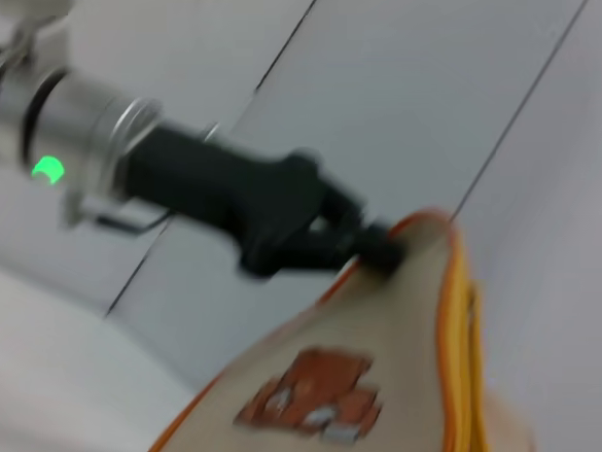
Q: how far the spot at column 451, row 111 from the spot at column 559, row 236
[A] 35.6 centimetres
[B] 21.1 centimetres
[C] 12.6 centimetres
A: [B] 21.1 centimetres
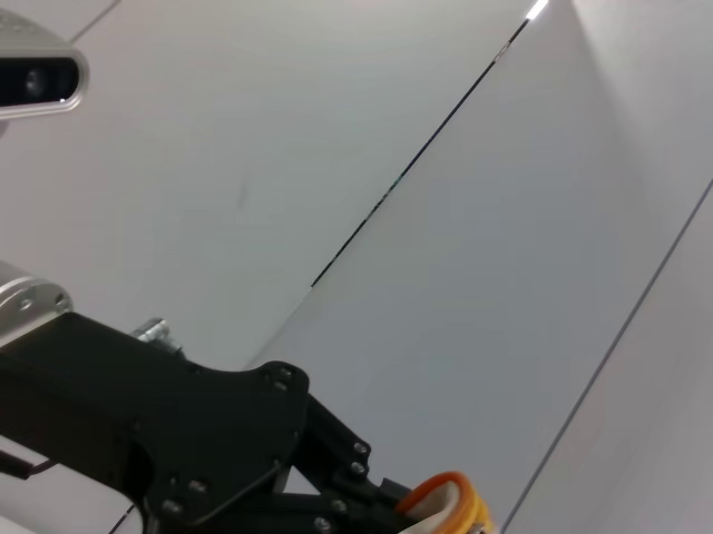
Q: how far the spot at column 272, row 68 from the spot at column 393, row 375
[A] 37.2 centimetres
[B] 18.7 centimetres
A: [A] 37.2 centimetres
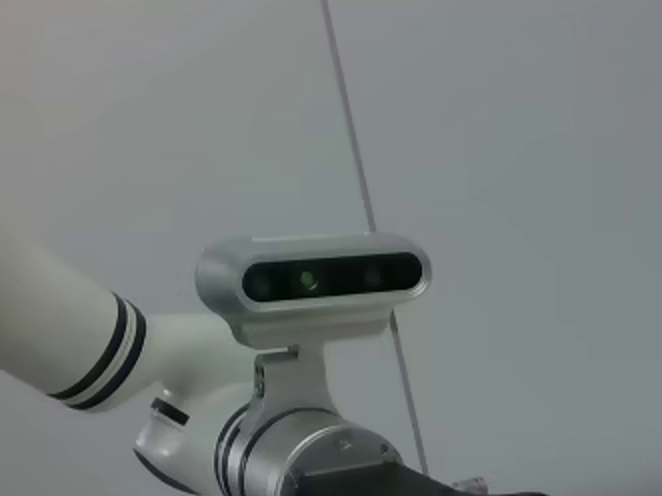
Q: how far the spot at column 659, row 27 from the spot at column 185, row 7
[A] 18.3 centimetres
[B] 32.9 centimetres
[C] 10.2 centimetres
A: [B] 32.9 centimetres
